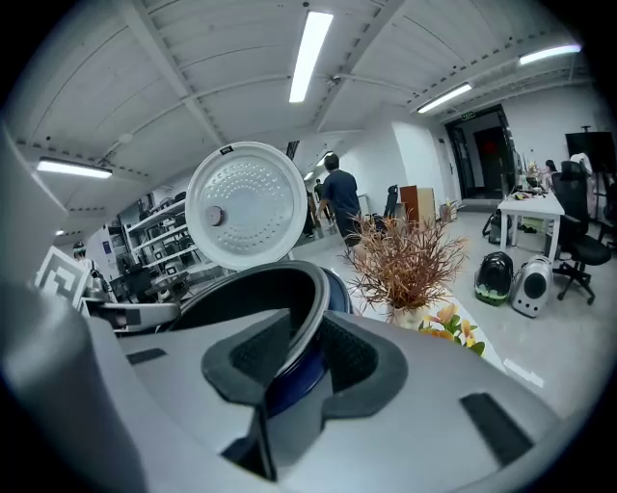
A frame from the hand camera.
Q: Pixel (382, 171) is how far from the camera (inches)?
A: 113.3 inches
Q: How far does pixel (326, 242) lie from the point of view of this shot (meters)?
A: 3.273 meters
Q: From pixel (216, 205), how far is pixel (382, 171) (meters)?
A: 3.523 meters
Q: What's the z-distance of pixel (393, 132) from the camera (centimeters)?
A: 218.1 centimeters
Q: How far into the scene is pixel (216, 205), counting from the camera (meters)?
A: 0.276 meters
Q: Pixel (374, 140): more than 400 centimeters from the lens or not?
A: No
